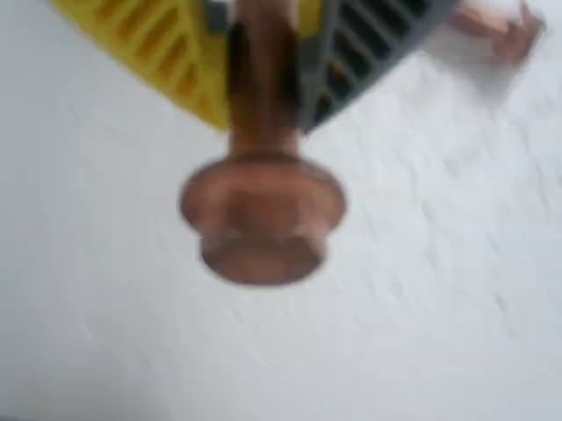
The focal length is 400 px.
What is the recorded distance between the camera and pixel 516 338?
0.244 m

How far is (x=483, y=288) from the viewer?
0.249m

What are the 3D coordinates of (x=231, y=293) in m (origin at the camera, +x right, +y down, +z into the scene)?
(-0.036, 0.060, 0.287)

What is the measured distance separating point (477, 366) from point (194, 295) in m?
0.195

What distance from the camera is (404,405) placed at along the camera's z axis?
25.6 centimetres

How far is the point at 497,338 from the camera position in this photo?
24.6 cm

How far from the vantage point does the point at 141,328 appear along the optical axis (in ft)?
0.989

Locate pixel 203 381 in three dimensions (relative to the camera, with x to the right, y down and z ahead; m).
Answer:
(-0.056, 0.123, 0.288)

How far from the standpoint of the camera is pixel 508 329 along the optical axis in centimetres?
24.6

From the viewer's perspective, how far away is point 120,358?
0.303 metres

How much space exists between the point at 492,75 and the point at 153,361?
311 mm

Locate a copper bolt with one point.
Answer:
(261, 210)

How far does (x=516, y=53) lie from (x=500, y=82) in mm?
20

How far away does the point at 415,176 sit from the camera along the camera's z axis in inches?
10.38

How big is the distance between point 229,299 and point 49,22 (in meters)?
0.286
